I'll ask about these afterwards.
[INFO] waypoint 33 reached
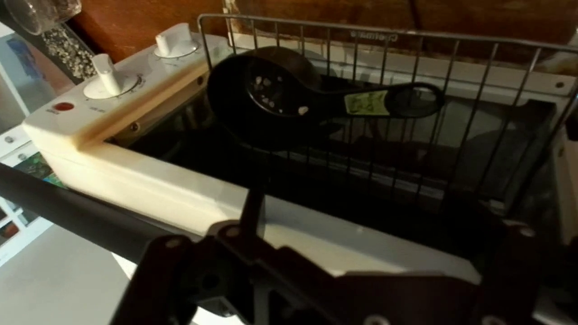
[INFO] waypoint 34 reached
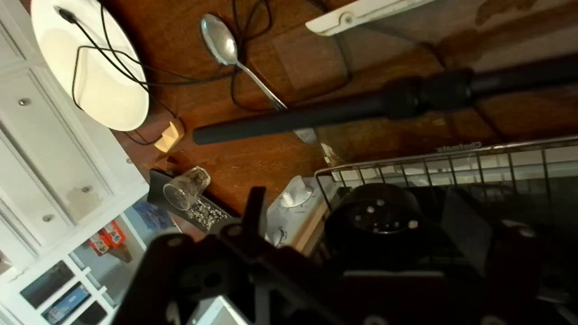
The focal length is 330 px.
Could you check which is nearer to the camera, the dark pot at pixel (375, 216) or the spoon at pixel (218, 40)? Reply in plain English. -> The nearer one is the dark pot.
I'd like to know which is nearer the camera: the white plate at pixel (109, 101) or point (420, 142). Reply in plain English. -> Going with point (420, 142).
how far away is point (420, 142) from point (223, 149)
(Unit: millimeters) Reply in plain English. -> Estimated: 278 mm.
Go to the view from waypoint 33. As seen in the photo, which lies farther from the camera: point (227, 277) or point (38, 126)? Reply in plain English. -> Point (38, 126) is further away.
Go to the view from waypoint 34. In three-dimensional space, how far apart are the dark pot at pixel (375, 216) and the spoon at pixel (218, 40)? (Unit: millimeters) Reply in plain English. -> They're about 266 mm apart.
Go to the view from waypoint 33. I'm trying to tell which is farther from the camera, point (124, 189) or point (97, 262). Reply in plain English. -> It would be point (97, 262).
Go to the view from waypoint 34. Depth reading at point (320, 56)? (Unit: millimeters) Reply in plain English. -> Approximately 350 mm.
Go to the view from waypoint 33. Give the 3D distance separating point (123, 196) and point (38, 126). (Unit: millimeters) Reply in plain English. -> approx 70 mm
